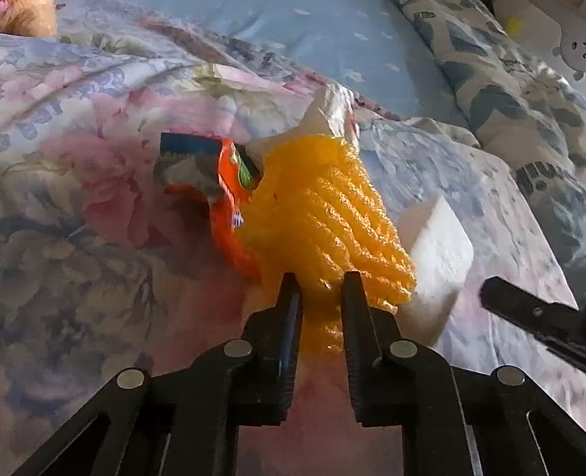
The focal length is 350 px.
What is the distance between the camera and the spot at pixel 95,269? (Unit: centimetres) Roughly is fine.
15 centimetres.
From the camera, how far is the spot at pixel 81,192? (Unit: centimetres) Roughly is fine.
Roughly 17 centimetres.
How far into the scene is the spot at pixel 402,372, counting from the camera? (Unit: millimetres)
71 millimetres, roughly.
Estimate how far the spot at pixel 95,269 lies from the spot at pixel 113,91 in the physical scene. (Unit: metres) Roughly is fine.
It's about 0.15 metres.
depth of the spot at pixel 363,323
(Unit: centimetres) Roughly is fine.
Approximately 9 centimetres.
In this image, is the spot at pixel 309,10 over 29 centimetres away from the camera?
Yes
